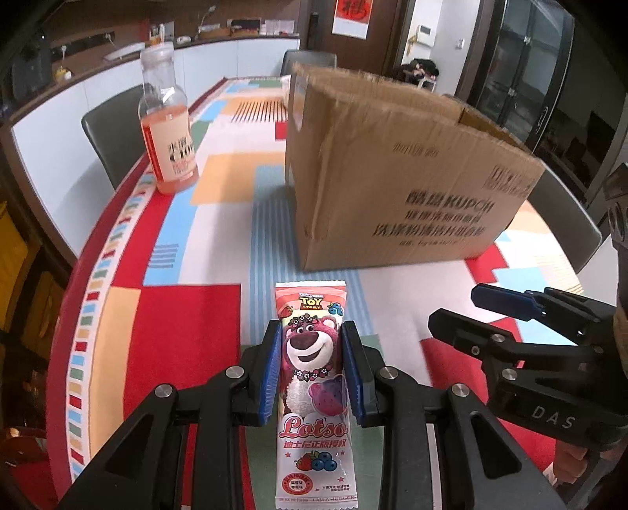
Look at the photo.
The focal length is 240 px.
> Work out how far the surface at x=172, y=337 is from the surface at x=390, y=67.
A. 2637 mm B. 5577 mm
A
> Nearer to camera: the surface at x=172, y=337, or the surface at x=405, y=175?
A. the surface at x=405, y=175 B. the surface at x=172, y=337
A
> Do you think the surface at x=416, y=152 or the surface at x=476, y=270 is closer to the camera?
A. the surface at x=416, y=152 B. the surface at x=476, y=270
A
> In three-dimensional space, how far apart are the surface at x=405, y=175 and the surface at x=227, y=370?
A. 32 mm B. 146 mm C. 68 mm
B
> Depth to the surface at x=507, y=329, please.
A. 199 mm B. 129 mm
A
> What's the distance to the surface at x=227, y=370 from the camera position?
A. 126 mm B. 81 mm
B
